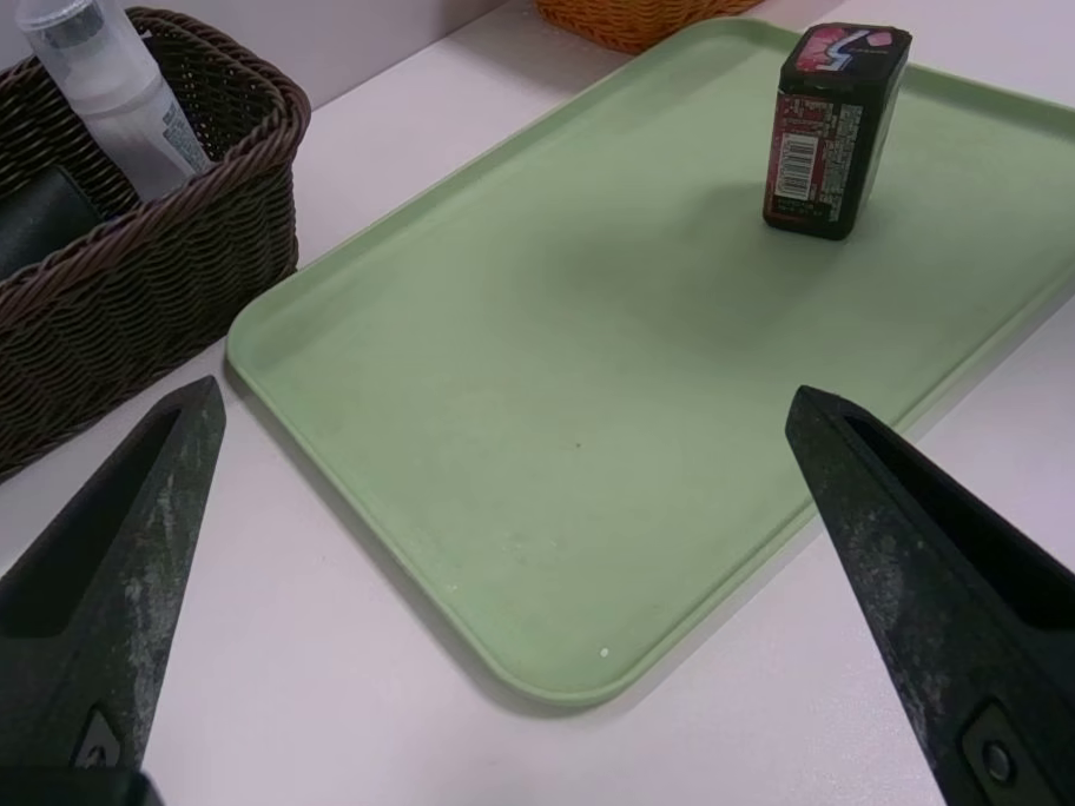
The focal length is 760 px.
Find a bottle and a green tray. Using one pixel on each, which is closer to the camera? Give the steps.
Bottle: at (81, 33), depth ≈ 29.2 cm
Green tray: at (532, 361), depth ≈ 35.0 cm
Depths: 29.2 < 35.0
Answer: bottle
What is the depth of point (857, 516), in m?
0.102
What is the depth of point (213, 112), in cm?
42.1
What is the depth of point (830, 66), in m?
0.303
